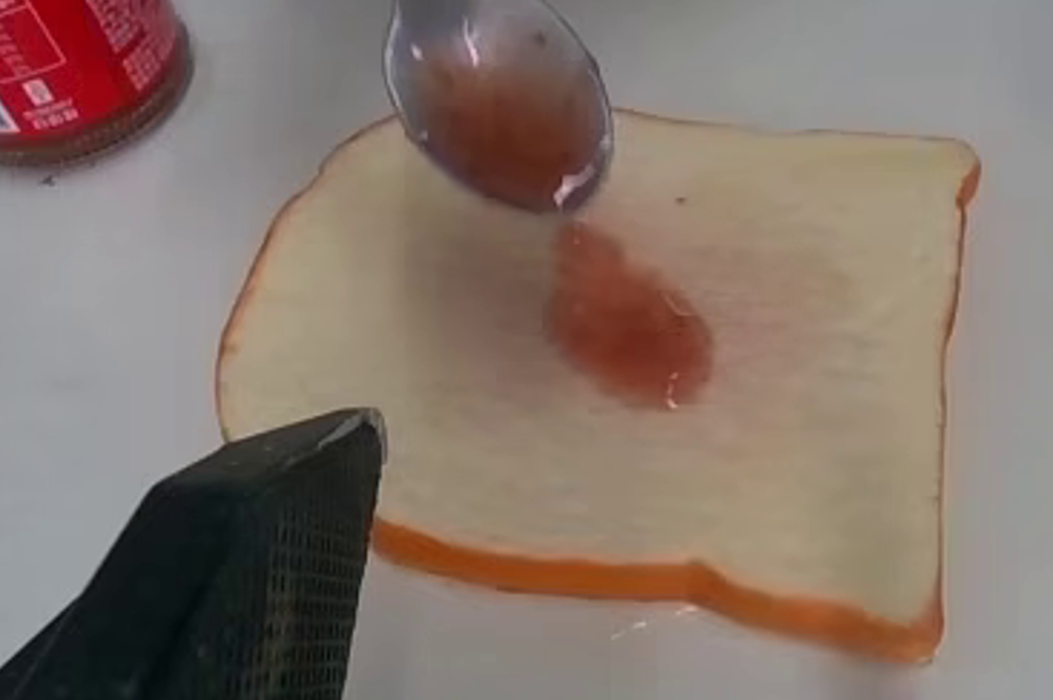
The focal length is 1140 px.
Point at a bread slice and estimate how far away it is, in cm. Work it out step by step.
Position in the image: (773, 500)
Endpoints: (222, 338), (942, 401)
Apparent span = √((942 − 222)² + (401 − 338)²) = 723 px
True span ≈ 13.1 cm
Depth = focal length × true span ÷ apparent span = 1140 × 13.1 ÷ 723 = 20.7 cm
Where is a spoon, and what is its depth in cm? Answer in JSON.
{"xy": [492, 78], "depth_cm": 16.4}
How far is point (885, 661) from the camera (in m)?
0.18
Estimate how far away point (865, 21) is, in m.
0.27
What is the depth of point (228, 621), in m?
0.07
